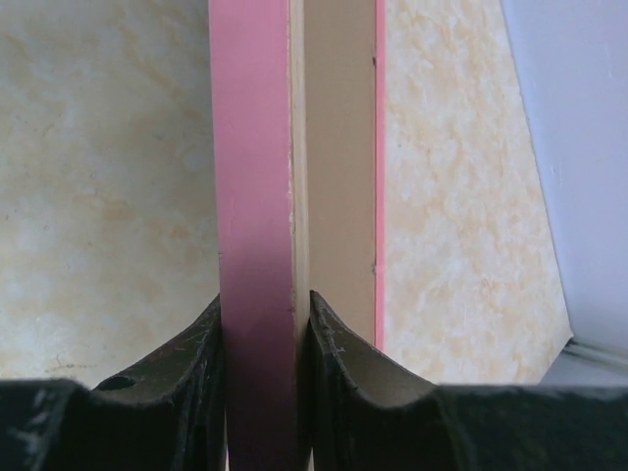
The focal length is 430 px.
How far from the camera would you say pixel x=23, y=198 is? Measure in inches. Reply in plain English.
The camera is 9.9 in from pixel x=23, y=198.
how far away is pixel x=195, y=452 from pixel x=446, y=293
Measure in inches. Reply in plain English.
19.4 in or so.
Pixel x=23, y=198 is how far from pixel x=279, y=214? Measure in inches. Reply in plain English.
Just about 9.0 in.
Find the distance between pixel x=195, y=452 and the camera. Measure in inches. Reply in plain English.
The camera is 2.6 in from pixel x=195, y=452.
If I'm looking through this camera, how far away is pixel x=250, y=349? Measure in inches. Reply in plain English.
Estimated at 4.2 in.
